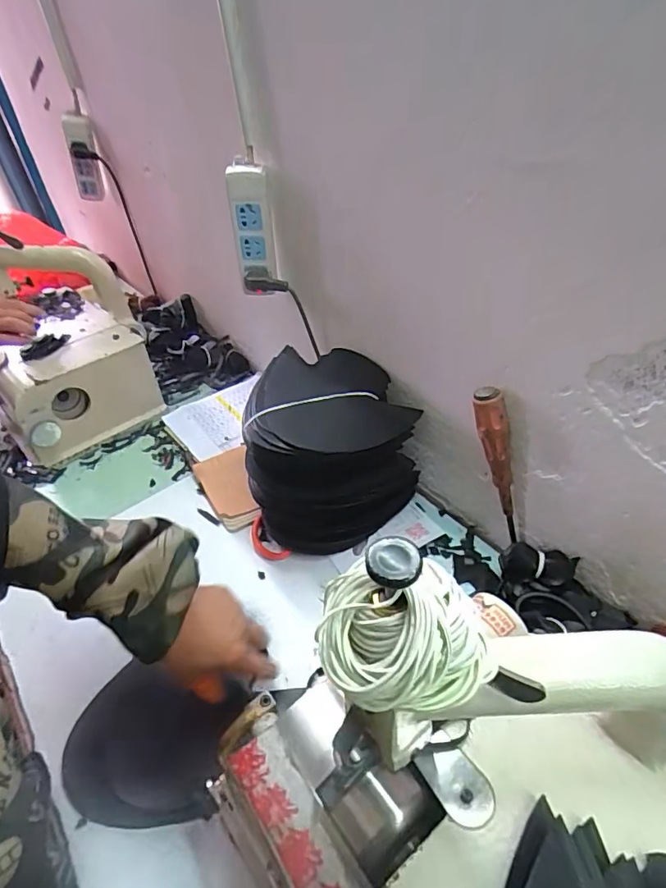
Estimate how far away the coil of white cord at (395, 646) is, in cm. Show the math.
Edges: (315, 638), (487, 640)
Actual span ~ 7.7 cm
Apparent span = sqrt((487 - 315)**2 + (640 - 638)**2) = 172 px
Focal length ~ 500 px
Depth = focal length * actual span / apparent span = 500 * 7.7 / 172 = 22.4 cm
